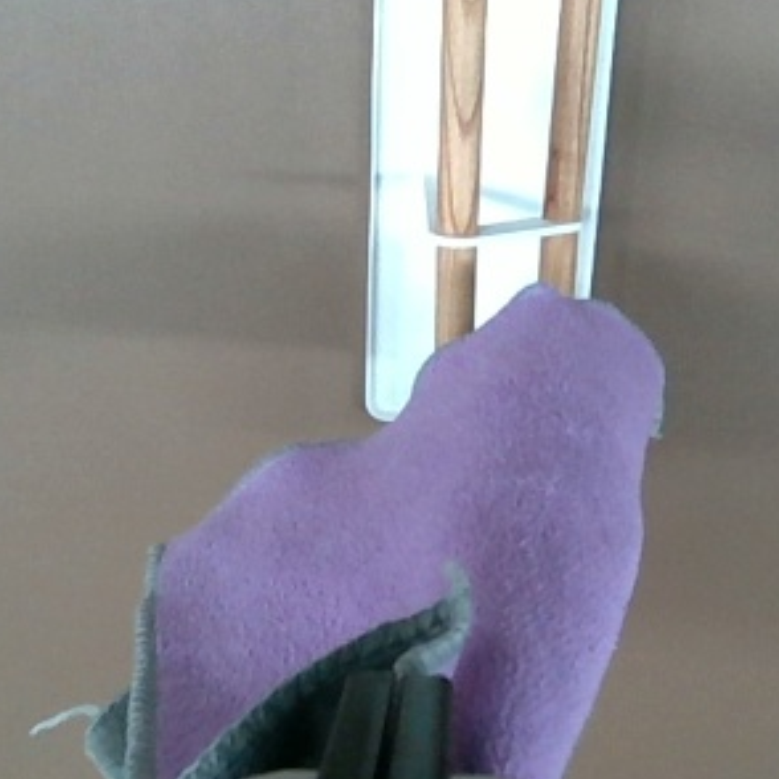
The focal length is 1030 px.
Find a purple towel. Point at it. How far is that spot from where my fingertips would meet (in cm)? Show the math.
Where the fingertips would meet: pixel (396, 773), depth ~ 16.4 cm
Purple towel: pixel (502, 480), depth ~ 18.7 cm
Forward = object depth - fingertip depth = 18.7 - 16.4 = 2.3 cm
Right of the fingertips ~ 1.8 cm
Down from the fingertips ~ -4.5 cm
Total distance = sqrt(forward**2 + right**2 + down**2) = sqrt(2.3**2 + 1.8**2 + (-4.5)**2) = 5.4 cm
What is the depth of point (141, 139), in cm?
47.0
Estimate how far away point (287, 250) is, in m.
0.49
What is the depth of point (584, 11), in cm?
35.6
